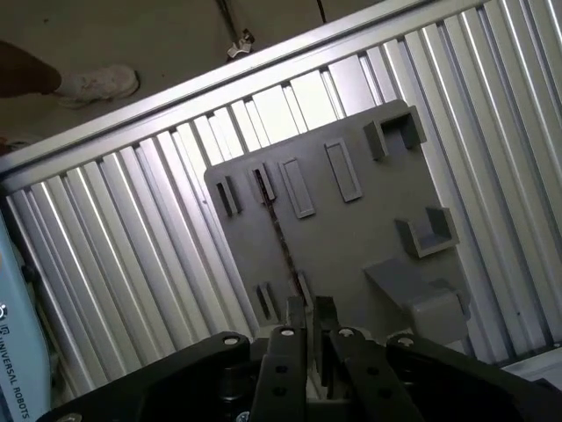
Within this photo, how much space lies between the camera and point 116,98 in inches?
43.85

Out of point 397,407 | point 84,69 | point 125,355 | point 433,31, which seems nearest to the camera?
point 397,407

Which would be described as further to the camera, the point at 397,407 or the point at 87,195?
the point at 87,195

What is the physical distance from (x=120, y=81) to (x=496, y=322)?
114.4 cm

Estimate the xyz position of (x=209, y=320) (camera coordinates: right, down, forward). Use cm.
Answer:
(-7.3, 10.7, 35.1)

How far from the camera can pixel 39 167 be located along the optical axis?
344 mm

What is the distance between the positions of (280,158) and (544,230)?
0.27 metres

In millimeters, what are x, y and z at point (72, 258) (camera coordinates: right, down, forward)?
(-212, 45, 349)

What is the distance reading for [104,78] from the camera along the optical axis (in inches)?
41.57

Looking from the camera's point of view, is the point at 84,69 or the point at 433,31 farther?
the point at 84,69

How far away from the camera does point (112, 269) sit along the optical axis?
349 mm

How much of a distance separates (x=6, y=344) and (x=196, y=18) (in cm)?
106.8

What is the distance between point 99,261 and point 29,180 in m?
0.11

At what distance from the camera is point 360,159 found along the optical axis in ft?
1.09

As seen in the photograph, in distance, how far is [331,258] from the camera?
33.8 centimetres

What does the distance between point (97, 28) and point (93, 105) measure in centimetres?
24.6

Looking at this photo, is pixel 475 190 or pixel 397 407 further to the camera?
pixel 475 190

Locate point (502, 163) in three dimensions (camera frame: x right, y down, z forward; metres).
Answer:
(0.216, -0.050, 0.336)

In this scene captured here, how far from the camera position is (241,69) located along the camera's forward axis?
331 millimetres

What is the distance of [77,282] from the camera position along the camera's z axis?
1.150 ft

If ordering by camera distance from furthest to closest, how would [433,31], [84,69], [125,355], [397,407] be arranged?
[84,69] → [125,355] → [433,31] → [397,407]

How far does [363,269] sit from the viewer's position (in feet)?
1.11

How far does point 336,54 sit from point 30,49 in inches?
48.40
